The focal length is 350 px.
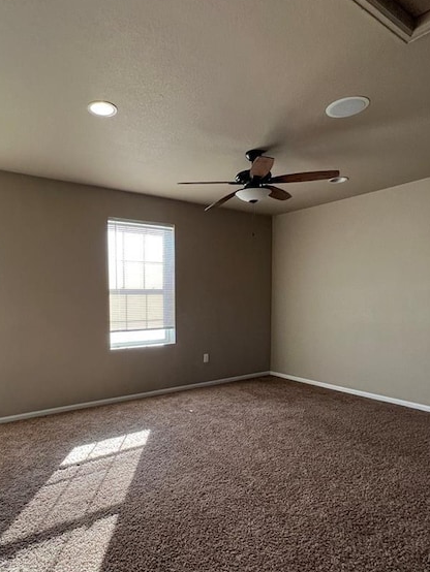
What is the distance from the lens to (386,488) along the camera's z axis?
238cm

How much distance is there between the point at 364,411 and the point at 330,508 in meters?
2.12

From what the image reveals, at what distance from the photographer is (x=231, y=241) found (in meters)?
5.37

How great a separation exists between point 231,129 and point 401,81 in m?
1.09

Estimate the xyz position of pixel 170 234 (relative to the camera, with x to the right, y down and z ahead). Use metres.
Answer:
(-0.64, -0.65, 4.73)

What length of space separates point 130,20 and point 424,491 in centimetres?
323

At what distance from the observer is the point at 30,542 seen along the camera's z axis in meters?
1.60

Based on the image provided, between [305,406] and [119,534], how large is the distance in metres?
2.89

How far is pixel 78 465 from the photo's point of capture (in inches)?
96.0

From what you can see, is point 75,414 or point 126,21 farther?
point 75,414

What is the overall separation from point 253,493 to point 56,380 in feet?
8.19

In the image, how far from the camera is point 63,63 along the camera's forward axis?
1.96 m

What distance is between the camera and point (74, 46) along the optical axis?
1.85 meters

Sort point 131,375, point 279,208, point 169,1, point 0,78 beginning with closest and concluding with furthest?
point 169,1, point 0,78, point 131,375, point 279,208

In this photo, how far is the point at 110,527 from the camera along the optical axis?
1771 mm

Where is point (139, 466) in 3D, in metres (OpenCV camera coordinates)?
(-0.59, 1.41, 2.49)

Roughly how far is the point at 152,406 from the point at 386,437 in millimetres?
2392

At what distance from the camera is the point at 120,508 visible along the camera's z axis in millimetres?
1948

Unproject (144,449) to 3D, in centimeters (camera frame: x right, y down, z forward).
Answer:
(-61, 141, 277)

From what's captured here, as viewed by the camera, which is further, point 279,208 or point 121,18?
point 279,208

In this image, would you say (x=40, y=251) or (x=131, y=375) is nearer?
(x=40, y=251)

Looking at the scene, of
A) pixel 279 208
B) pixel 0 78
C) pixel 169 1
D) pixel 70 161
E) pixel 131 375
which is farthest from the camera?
pixel 279 208

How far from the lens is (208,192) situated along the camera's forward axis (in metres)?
4.42
